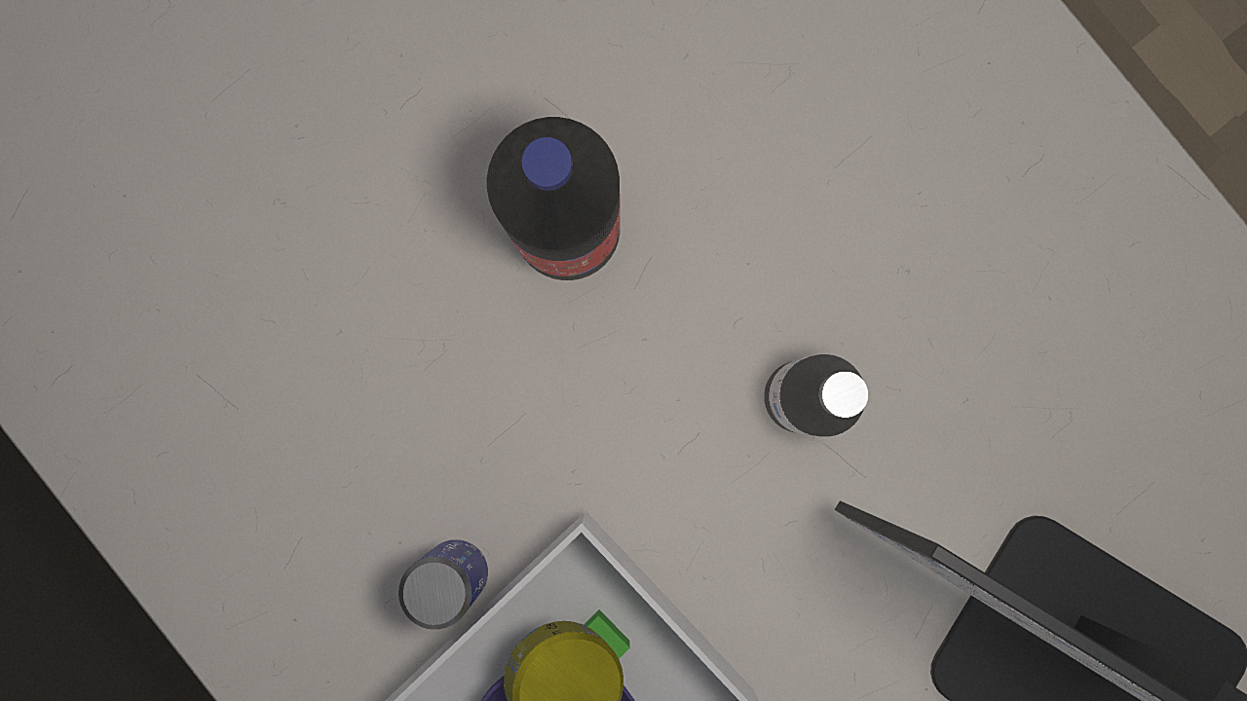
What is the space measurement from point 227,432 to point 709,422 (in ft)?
1.303

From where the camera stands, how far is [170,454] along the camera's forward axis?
1.142 meters

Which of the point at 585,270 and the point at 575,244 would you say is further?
the point at 585,270

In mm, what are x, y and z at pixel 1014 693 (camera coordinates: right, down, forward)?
(317, 278, 1124)

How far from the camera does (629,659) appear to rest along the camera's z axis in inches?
44.58

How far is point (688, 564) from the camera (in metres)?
1.138

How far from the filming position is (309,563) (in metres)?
1.138

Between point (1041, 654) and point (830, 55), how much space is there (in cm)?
52.1

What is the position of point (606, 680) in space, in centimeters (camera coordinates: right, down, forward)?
(-1.3, 24.3, 102.3)

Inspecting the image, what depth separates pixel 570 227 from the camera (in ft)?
2.944

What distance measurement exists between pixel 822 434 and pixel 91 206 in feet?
2.066

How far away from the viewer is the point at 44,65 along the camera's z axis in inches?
45.45

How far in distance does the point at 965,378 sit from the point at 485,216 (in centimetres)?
41.9

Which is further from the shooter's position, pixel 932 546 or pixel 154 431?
pixel 154 431

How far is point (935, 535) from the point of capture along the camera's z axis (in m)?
1.139

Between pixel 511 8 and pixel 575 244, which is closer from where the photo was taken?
pixel 575 244

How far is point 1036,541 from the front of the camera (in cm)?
112.9
